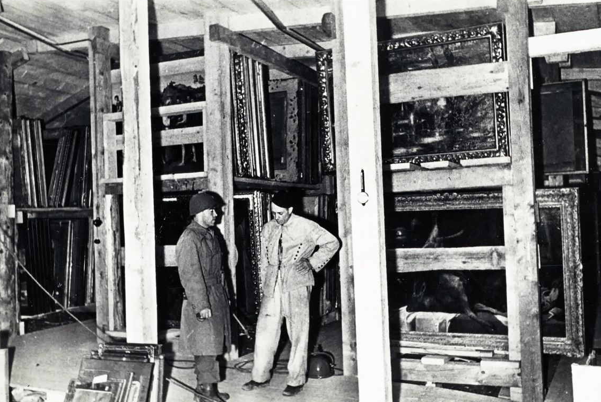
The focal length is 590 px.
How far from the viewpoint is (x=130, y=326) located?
476 cm

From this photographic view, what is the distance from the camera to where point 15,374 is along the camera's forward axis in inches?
229

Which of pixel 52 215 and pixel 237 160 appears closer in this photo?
pixel 237 160

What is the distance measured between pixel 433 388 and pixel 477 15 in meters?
3.62

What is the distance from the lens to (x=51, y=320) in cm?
807

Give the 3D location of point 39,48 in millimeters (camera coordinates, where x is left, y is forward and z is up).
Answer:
(3206, 7348, 1873)

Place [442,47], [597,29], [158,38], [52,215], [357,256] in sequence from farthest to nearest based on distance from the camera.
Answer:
1. [52,215]
2. [158,38]
3. [442,47]
4. [597,29]
5. [357,256]

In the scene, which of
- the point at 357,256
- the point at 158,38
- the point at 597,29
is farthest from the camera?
the point at 158,38

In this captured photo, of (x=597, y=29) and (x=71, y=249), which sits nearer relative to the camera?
(x=597, y=29)

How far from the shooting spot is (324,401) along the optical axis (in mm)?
4799

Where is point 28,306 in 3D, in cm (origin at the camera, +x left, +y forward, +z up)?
(356, 781, -139)

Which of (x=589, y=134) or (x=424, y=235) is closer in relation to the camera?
(x=424, y=235)

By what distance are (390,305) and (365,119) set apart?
2562 mm

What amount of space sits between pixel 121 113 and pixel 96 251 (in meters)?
1.71

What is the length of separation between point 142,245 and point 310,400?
1852 millimetres

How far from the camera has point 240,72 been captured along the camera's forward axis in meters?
6.31

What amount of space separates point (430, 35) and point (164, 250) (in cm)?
353

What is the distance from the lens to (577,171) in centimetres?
594

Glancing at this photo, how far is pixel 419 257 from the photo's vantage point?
5379 millimetres

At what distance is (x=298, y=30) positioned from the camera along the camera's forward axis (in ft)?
21.7

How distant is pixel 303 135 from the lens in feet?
25.2

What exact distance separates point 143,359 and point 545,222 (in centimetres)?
390

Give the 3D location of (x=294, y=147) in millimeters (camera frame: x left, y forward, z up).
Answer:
(75, 7655, 685)
